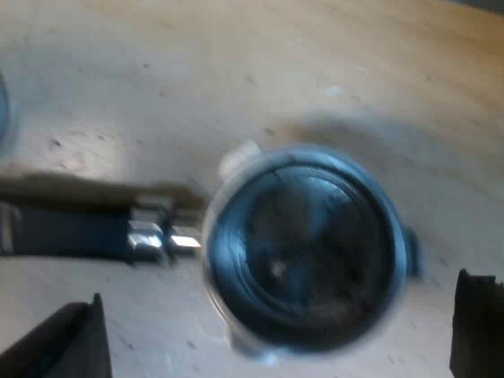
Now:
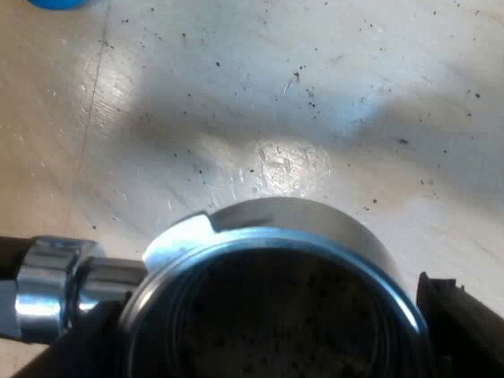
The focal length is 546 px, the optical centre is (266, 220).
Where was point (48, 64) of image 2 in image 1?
out of view
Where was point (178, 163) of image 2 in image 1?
hidden
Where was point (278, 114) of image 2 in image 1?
hidden
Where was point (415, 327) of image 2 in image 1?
moved
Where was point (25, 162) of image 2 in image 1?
out of view
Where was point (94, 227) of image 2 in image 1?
out of view
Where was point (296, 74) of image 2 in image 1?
hidden
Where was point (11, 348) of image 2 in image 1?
out of view
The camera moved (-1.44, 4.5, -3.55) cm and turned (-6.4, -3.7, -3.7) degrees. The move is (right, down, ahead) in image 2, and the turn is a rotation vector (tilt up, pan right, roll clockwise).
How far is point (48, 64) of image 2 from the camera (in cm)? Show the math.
Match in image 1: out of view, so can't triangulate
Estimated depth ≈ 27.7 cm
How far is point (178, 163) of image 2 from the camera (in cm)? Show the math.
Match in image 1: hidden, so can't triangulate
Estimated depth ≈ 26.7 cm
